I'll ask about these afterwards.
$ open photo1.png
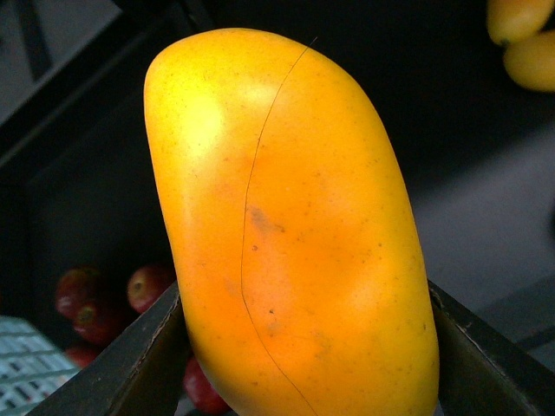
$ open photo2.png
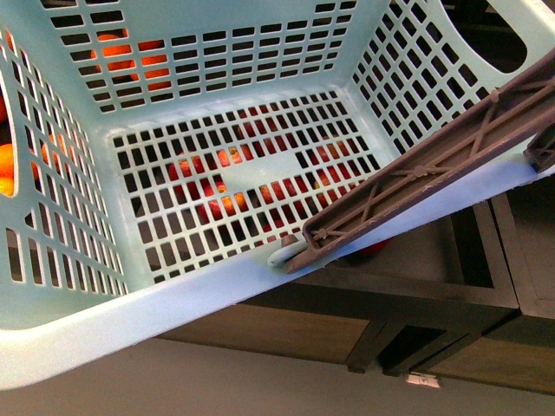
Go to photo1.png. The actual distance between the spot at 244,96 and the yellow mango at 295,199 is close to 2.3 centimeters.
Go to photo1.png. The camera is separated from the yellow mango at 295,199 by 6.9 centimeters.
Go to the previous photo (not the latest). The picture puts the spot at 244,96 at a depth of 7.0 centimeters.
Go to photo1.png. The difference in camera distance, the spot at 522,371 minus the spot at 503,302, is -28.1 centimeters.
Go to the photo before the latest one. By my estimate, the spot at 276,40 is 7.6 centimeters from the camera.
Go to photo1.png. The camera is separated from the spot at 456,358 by 7.7 centimeters.
